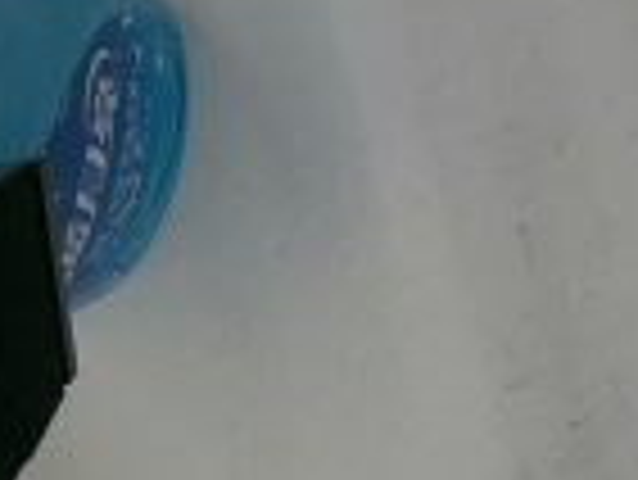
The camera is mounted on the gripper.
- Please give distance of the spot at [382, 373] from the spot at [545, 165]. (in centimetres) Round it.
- Approximately 8 cm.
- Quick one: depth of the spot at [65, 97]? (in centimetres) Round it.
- Approximately 20 cm.
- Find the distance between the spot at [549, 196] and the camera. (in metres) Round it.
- Approximately 0.28 m.
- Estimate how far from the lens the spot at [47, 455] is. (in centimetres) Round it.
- Approximately 30 cm.
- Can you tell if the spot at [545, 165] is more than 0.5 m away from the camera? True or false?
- False.
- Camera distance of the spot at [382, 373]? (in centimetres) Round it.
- Approximately 29 cm.
